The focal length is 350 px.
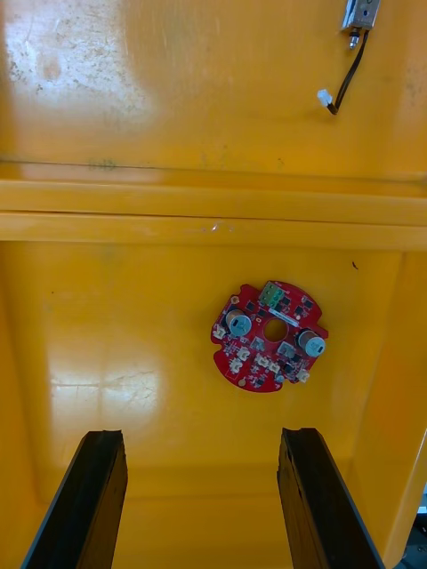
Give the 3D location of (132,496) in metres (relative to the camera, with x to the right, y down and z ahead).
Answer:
(-0.070, 0.213, 0.333)

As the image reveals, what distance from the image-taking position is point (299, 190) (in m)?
0.184

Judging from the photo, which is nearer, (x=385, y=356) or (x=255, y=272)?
(x=255, y=272)

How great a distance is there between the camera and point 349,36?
0.699 feet

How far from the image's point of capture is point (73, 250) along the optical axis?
0.809 feet

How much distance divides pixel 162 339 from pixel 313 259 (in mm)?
132

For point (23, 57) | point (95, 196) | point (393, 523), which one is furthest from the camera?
point (393, 523)

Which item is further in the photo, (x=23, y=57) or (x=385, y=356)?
(x=385, y=356)

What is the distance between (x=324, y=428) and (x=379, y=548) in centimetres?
10.3

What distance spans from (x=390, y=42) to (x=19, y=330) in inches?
12.76

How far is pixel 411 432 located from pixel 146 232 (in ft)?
0.803

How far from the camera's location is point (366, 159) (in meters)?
0.241

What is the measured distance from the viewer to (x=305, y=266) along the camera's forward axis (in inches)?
10.42

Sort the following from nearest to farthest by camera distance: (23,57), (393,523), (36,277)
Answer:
(23,57), (36,277), (393,523)

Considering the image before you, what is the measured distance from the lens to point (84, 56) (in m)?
0.208

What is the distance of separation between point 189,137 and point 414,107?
15.2cm

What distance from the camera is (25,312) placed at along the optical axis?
26.1 cm

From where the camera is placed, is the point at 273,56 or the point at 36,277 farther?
the point at 36,277

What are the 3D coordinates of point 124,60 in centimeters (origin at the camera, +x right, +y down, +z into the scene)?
(-4.9, -13.1, 21.1)

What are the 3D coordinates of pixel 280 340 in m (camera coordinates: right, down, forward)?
(0.060, 0.051, 0.276)

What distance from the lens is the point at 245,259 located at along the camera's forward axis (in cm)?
25.9

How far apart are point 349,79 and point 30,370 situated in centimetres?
31.3

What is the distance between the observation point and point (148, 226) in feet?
0.597
